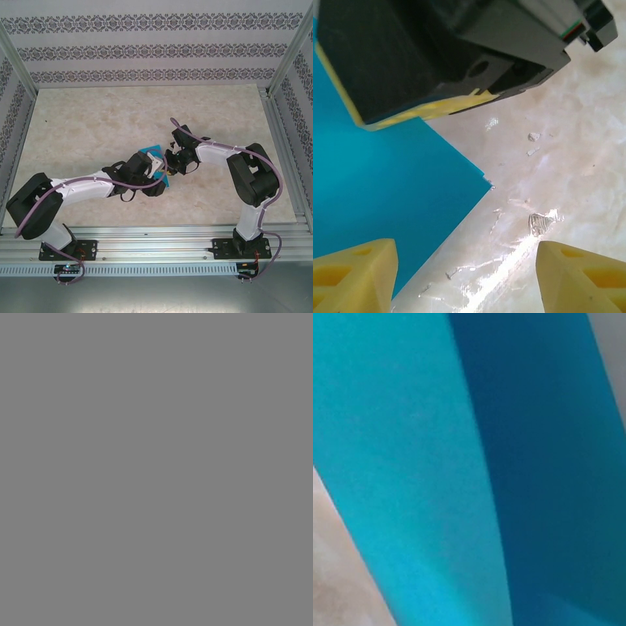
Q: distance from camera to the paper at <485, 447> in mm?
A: About 95 mm.
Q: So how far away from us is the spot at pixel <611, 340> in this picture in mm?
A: The depth is 75 mm.
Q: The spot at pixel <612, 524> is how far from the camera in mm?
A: The spot at pixel <612, 524> sits about 86 mm away.
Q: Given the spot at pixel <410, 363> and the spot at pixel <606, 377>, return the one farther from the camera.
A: The spot at pixel <410, 363>, by depth.
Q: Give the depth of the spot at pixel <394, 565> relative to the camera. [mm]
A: The depth is 145 mm.
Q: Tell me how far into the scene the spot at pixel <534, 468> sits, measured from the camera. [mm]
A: About 91 mm from the camera.
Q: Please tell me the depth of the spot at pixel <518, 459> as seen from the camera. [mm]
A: The camera is 92 mm from the spot at pixel <518, 459>.
